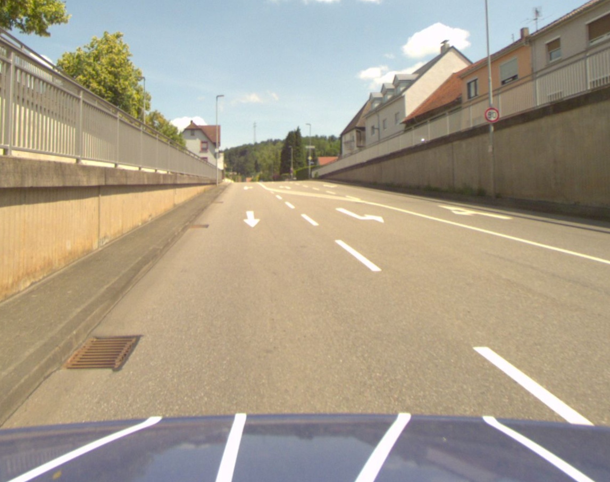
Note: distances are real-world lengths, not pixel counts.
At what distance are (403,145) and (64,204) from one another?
2664cm

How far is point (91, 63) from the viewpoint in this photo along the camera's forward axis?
24877 mm

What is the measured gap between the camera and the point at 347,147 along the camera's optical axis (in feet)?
236

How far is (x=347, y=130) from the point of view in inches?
2838

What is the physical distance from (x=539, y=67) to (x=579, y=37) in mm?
3342

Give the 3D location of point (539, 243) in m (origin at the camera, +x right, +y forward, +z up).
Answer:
(4.76, 10.98, 0.02)

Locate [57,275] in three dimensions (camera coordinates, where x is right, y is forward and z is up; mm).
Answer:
(-3531, 6559, -505)

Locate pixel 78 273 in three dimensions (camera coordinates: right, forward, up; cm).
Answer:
(-349, 711, -51)

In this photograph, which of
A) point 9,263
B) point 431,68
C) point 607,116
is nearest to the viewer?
point 9,263

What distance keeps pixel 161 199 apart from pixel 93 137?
6825mm

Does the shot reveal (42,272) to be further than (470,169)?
No

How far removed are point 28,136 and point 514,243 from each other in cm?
953

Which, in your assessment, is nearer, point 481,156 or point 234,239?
point 234,239

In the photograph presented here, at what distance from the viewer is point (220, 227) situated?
1396 centimetres

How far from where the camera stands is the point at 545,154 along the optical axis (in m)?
16.9

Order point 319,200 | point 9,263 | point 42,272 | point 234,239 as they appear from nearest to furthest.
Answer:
point 9,263 → point 42,272 → point 234,239 → point 319,200

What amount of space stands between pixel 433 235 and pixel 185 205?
11686 millimetres

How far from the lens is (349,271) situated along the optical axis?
8.35 meters

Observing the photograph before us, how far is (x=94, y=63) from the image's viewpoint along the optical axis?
25237 mm

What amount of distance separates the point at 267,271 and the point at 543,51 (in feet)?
90.0

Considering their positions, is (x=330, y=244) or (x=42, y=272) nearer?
(x=42, y=272)

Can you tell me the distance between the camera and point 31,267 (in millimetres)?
5673

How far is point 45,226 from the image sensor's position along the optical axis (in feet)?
19.9
